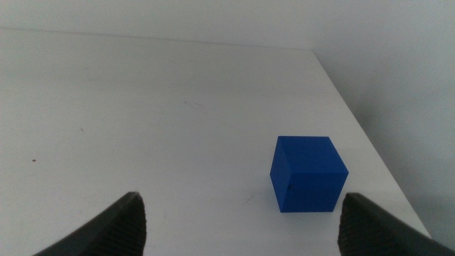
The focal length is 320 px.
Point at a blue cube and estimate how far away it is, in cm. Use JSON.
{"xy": [308, 173], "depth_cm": 27.0}
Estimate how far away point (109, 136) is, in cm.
36.7
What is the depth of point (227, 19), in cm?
59.8
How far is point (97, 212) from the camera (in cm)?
28.2
